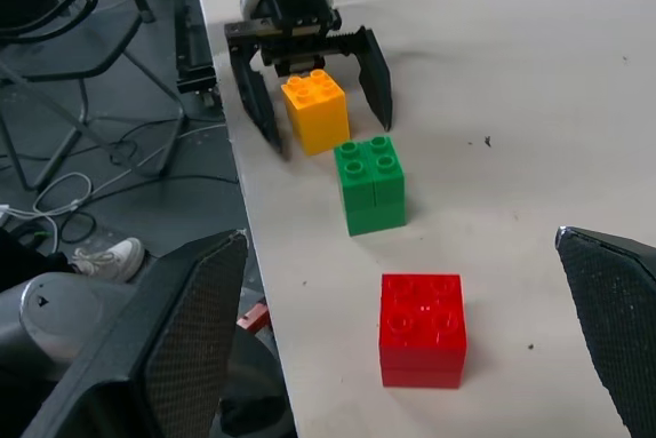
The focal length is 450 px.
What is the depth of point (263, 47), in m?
0.301
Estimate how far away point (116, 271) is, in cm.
116.0
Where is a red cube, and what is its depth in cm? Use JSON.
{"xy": [423, 334], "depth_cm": 16.1}
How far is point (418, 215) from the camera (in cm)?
24.5
